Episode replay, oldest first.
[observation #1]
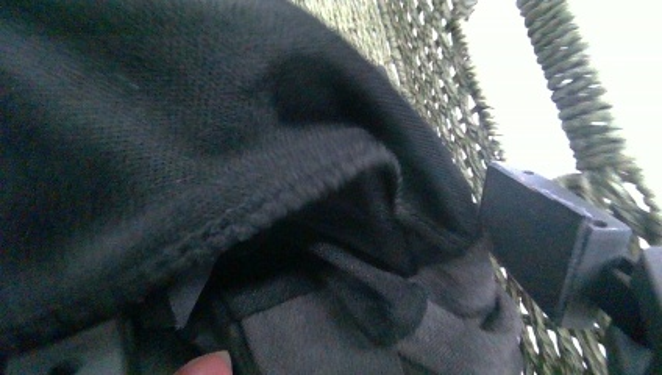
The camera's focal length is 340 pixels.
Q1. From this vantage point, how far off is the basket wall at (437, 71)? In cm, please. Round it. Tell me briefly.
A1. The depth of the basket wall at (437, 71) is 17 cm.

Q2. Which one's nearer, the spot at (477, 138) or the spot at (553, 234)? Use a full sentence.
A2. Of the spot at (477, 138) and the spot at (553, 234), the lower depth value goes to the spot at (553, 234).

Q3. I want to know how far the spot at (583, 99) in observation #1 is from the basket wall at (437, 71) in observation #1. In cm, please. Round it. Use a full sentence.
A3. The 3D distance between the spot at (583, 99) in observation #1 and the basket wall at (437, 71) in observation #1 comes to 9 cm.

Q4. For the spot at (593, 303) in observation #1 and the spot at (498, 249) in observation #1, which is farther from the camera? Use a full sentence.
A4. Comparing the spot at (498, 249) in observation #1 and the spot at (593, 303) in observation #1, the more distant object is the spot at (498, 249) in observation #1.

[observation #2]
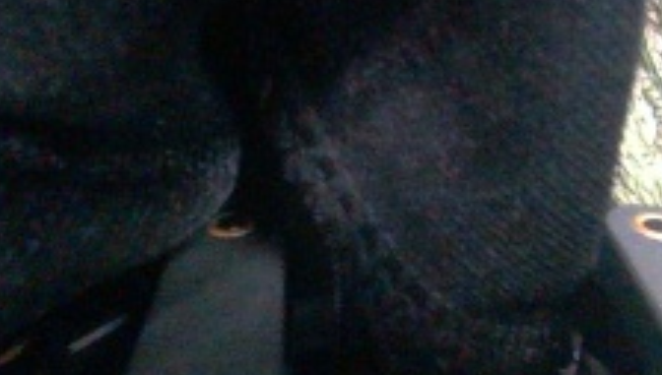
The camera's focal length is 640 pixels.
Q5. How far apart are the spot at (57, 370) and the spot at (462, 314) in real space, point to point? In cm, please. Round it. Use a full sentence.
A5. Taking depth into account, the spot at (57, 370) and the spot at (462, 314) are 4 cm apart.

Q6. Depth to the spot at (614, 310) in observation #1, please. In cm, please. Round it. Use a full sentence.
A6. Along the camera's viewing axis, the spot at (614, 310) in observation #1 is 7 cm out.

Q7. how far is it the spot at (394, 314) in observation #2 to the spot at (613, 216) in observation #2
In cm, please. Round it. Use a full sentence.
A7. Measured point to point, the spot at (394, 314) in observation #2 and the spot at (613, 216) in observation #2 are 3 cm apart.

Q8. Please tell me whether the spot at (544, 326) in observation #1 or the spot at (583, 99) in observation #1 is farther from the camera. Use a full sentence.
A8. Seen from the camera, of the spot at (544, 326) in observation #1 and the spot at (583, 99) in observation #1 the further one is the spot at (544, 326) in observation #1.

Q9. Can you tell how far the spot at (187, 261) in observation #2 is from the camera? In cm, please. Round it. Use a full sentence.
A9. From the lens, the spot at (187, 261) in observation #2 is about 8 cm away.

